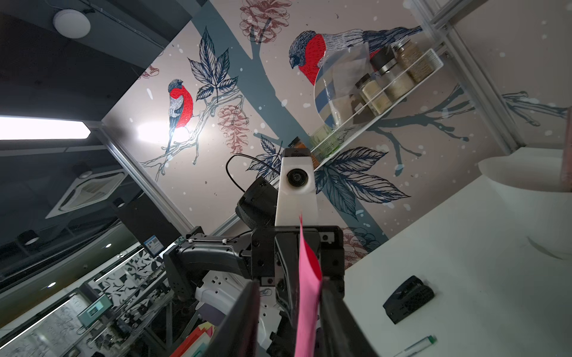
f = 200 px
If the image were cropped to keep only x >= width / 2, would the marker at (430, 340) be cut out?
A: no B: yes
A

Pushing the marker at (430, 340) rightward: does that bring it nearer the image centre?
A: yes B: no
B

